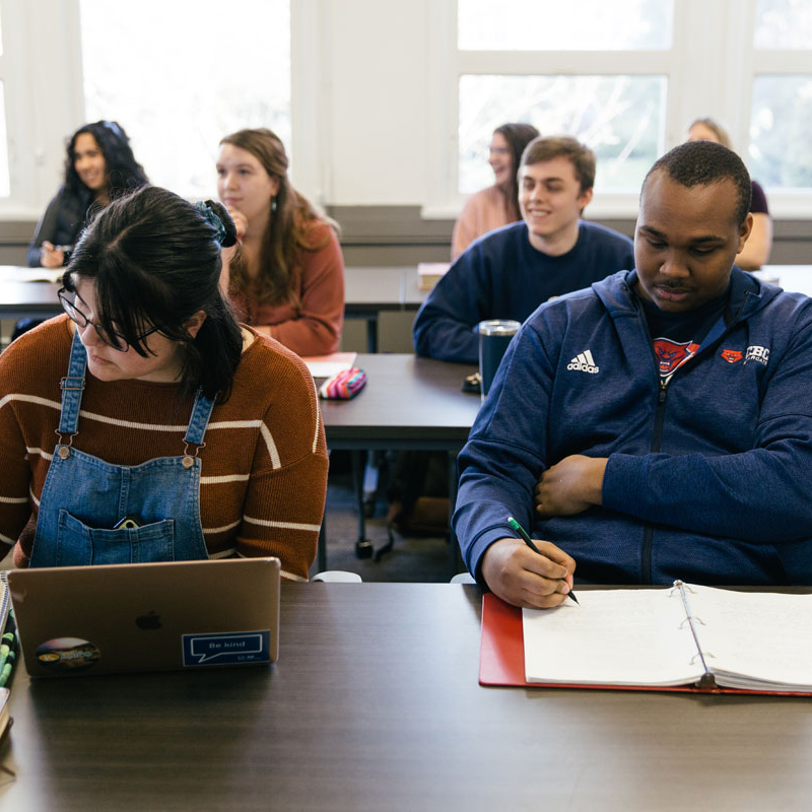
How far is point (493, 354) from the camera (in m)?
2.199
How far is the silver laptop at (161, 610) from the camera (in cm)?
117.8
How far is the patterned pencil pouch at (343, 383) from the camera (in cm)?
252.3
